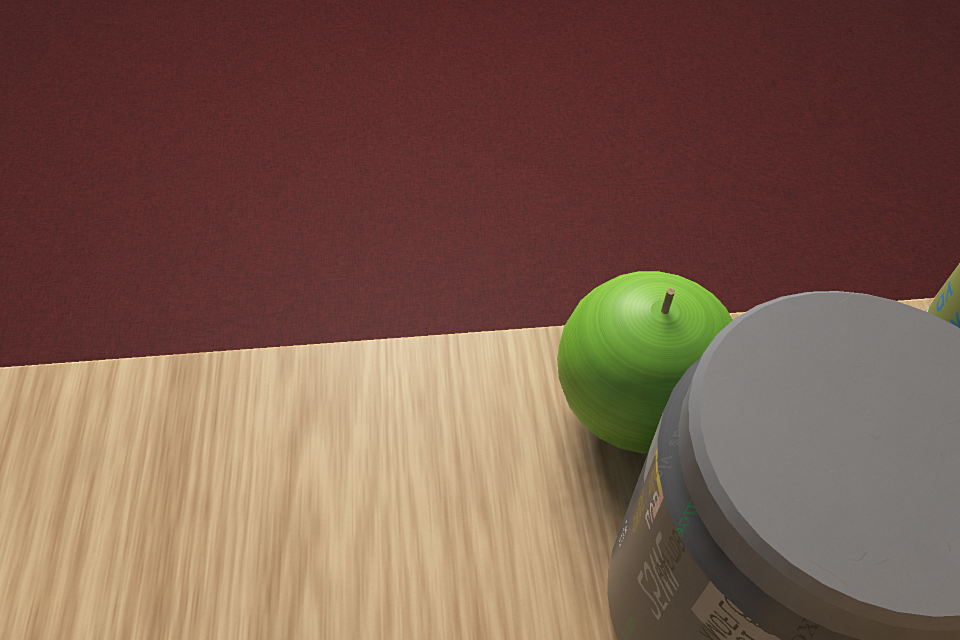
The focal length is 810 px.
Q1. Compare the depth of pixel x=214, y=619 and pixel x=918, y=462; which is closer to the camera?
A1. Pixel x=918, y=462.

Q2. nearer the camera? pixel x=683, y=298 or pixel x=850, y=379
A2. Pixel x=850, y=379.

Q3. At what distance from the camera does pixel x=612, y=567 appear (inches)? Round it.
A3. 10 in.

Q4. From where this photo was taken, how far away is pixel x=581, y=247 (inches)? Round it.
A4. 54 in.

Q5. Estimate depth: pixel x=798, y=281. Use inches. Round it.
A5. 52 in.

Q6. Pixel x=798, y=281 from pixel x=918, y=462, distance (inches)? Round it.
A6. 49 in.

